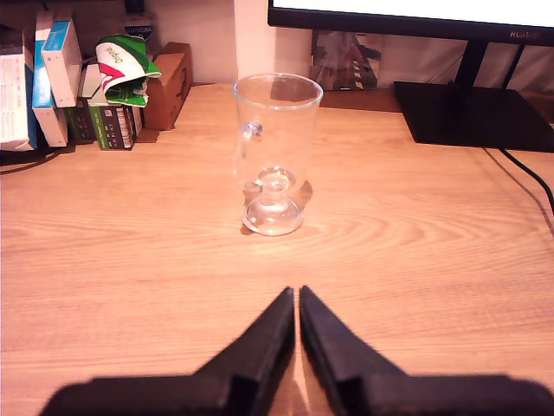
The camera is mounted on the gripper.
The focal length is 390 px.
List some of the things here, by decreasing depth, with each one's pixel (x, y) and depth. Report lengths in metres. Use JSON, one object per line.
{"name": "black computer monitor", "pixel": [458, 112], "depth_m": 0.528}
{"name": "brown cardboard box", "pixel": [167, 94], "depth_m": 0.434}
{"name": "green white plastic wrapper", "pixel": [125, 67], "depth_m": 0.386}
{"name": "blue white box", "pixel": [52, 120], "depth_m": 0.364}
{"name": "blue white box", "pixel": [18, 132], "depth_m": 0.355}
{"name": "blue white box", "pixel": [61, 53], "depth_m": 0.342}
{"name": "clear glass mug", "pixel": [277, 113], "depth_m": 0.251}

